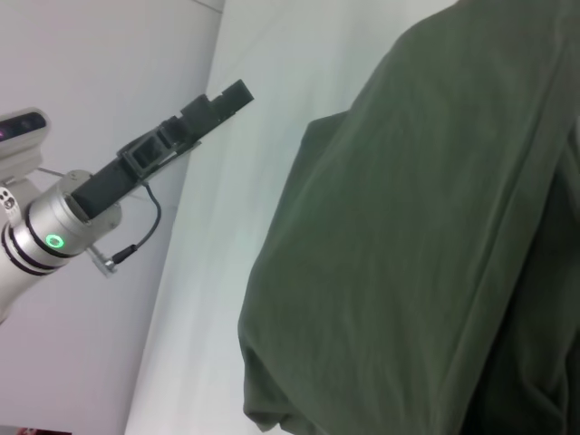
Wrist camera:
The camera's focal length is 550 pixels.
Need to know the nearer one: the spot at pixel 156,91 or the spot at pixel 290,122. Closer: the spot at pixel 290,122
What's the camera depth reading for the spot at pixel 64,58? About 0.941 m.
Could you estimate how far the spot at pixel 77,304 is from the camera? Its depth is about 0.914 m.
